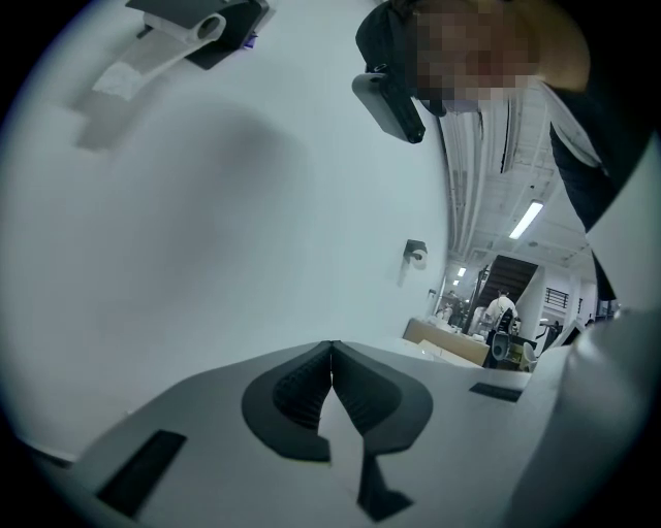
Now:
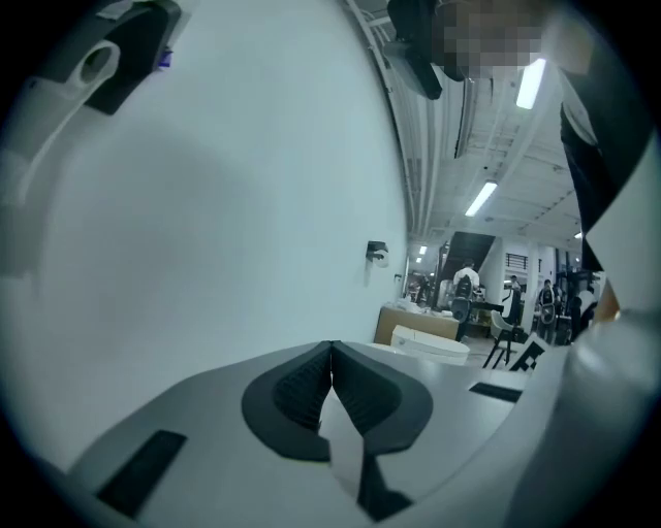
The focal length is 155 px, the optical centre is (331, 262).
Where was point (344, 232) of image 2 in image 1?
[385, 220]
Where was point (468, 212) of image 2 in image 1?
[512, 235]
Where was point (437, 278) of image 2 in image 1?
[472, 305]
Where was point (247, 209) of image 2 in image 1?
[303, 166]
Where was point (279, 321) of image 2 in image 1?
[311, 281]
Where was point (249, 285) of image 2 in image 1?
[292, 232]
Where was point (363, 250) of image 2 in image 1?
[400, 248]
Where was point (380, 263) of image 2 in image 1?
[417, 264]
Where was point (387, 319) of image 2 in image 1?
[415, 331]
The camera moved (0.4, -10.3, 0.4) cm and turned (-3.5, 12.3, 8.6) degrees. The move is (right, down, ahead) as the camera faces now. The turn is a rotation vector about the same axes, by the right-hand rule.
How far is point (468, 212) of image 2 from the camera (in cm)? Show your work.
Same point in image 1: (512, 235)
Lens distortion: too large to triangulate
Depth ~ 242.0 cm
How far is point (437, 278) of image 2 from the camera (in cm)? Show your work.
Same point in image 1: (472, 305)
Lens distortion: too large to triangulate
Depth ~ 447.4 cm
